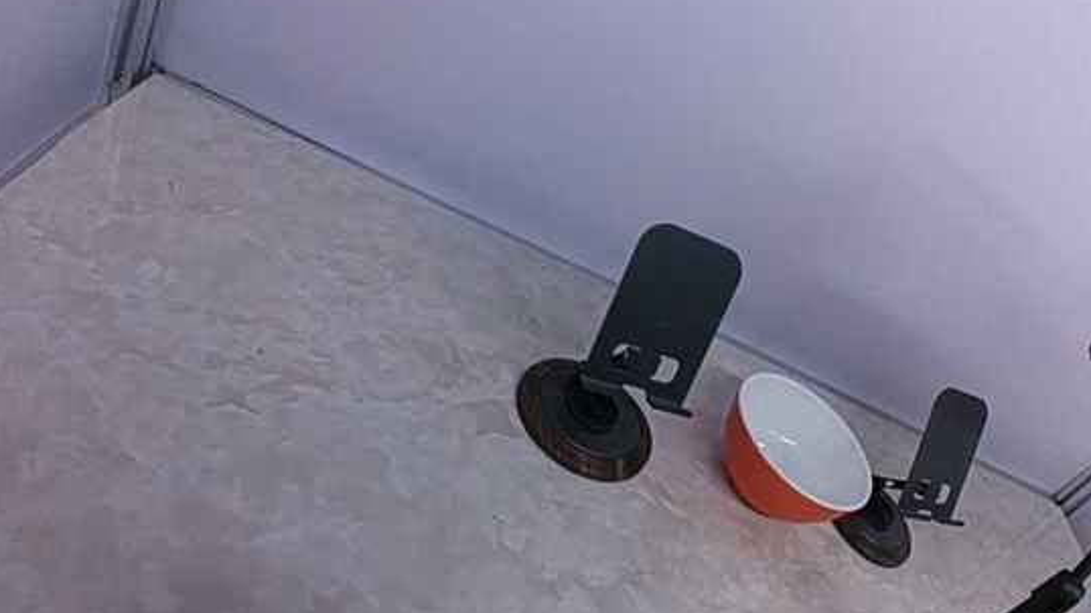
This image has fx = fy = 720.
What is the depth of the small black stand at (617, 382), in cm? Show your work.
Physical size ≈ 15.2 cm
Endpoints: (553, 457), (730, 250)
Size in pixels = √((730 - 553)² + (457 - 250)²) = 272 px
Depth = focal length · physical size / size in pixels = 720 · 15.2 / 272 = 40.2 cm
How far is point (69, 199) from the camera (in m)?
0.319
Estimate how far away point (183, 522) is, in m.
0.252
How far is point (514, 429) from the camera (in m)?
0.401
